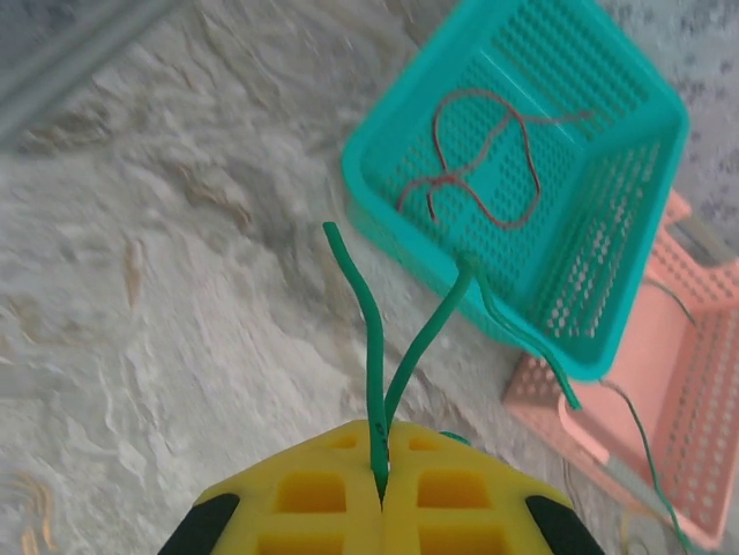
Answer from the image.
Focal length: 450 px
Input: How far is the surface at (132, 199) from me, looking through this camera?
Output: It's about 0.335m away.
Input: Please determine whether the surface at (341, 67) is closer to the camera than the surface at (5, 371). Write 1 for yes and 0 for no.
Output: 0
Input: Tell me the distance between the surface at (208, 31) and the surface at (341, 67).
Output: About 0.122m, straight-line.
